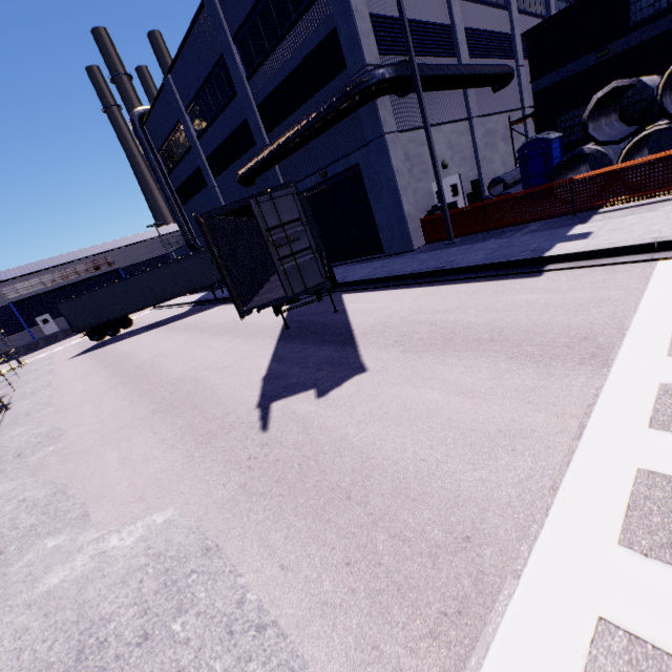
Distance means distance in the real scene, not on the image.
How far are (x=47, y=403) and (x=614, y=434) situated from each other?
16.6 m

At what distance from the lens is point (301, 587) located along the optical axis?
116 inches

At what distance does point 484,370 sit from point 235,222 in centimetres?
819

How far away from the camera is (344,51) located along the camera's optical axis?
13727 mm

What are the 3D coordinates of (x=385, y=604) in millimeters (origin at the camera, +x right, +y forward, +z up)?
(388, 2611, -2085)

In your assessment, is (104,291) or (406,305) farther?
(104,291)

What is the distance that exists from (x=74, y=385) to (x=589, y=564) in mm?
17401

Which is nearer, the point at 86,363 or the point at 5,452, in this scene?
the point at 5,452

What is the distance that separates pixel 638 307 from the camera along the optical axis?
527 cm

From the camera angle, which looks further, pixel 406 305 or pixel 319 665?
pixel 406 305

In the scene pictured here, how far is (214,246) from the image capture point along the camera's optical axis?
7.47m

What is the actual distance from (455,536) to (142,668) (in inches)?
108

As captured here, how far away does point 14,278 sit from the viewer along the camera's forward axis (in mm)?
40969

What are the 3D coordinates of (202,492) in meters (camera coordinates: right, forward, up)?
(-1.85, 4.64, -2.17)

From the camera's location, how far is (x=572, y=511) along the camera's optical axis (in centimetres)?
278

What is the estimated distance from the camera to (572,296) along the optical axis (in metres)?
6.35

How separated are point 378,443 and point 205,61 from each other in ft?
82.8

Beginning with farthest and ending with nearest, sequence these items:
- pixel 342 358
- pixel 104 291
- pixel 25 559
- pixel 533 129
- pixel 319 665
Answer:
pixel 533 129
pixel 104 291
pixel 342 358
pixel 25 559
pixel 319 665

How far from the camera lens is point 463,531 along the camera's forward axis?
2.93 m

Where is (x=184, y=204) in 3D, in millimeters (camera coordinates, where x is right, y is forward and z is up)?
(-13998, 31000, 12158)

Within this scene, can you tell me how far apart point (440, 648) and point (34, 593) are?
175 inches

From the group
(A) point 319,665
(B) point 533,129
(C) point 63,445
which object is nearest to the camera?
(A) point 319,665

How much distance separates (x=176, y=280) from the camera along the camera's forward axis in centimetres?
2338
